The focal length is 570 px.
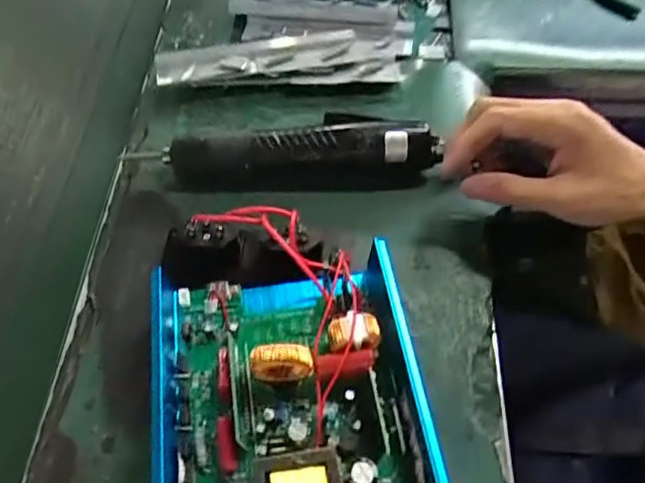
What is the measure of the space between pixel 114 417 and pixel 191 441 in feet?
0.20

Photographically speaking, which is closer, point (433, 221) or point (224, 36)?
point (433, 221)

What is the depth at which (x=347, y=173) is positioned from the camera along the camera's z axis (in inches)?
16.74

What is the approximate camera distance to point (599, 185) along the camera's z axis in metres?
0.35

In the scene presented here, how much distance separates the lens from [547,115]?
354 mm

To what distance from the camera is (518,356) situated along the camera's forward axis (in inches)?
44.13

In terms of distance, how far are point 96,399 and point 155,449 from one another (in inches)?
3.07

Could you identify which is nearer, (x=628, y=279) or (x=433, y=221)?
(x=433, y=221)

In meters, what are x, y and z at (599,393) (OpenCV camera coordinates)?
(0.250, 0.138, 0.539)

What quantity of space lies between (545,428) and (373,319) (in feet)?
0.97

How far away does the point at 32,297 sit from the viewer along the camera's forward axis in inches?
15.15

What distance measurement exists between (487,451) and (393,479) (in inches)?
2.59

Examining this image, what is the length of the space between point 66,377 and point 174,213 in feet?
0.45

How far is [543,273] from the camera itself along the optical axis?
4.270 feet

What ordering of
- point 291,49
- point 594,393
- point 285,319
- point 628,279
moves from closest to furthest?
point 285,319 < point 291,49 < point 594,393 < point 628,279

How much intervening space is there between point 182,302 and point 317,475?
140 mm

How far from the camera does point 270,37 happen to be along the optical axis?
0.51 m

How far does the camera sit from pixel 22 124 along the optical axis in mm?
479

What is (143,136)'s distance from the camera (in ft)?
1.50

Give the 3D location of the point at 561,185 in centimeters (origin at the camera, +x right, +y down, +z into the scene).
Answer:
(14.4, -3.4, 35.6)

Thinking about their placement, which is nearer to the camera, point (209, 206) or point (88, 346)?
point (88, 346)

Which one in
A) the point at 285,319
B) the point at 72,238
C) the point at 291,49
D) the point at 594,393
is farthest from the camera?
the point at 594,393

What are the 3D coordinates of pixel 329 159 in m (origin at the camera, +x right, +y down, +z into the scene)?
(0.004, -0.059, 0.413)
